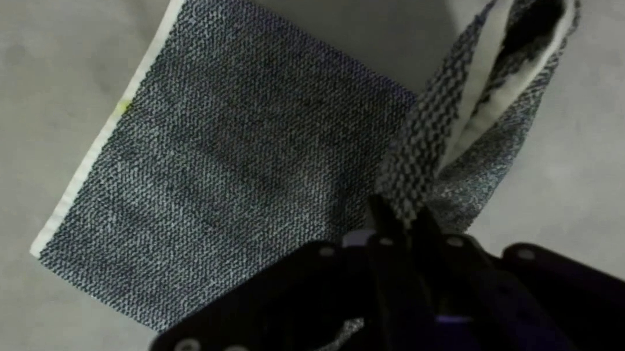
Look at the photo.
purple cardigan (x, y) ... Not found.
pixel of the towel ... (242, 156)
